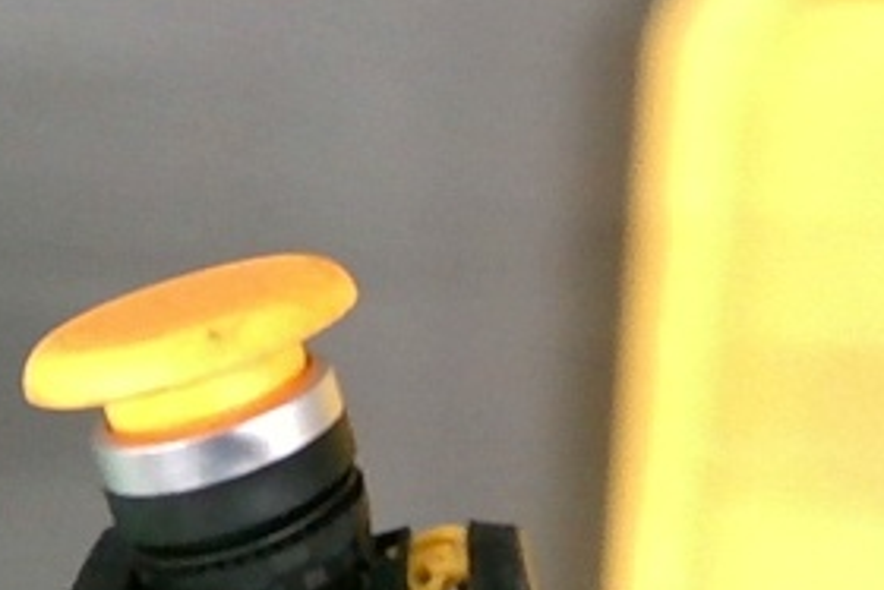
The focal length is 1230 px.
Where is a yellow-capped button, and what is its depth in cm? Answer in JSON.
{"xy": [191, 351], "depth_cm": 13.8}
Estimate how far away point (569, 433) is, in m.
0.350
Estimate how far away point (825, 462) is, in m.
0.348
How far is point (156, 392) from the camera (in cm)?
13.9
